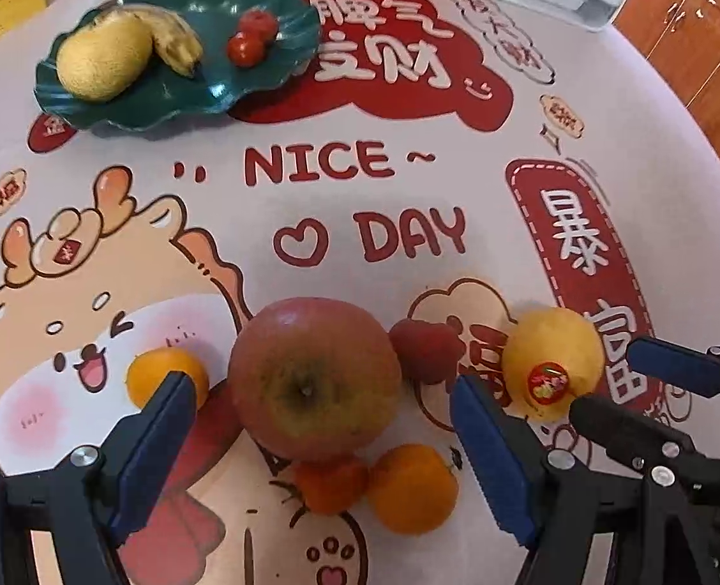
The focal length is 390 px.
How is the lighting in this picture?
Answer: Fairly even and soft
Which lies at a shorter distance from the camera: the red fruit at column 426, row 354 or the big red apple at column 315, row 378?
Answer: the big red apple
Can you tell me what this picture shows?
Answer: Black and blue gripper fingers are over a table with a cartoon-printed cover, with several fruits on it and a green plate holding more fruit.
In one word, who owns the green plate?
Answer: Unknown
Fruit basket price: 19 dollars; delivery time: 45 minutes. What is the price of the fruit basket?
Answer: The fruit basket costs 19 dollars.
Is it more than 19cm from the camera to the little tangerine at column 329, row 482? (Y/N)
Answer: N
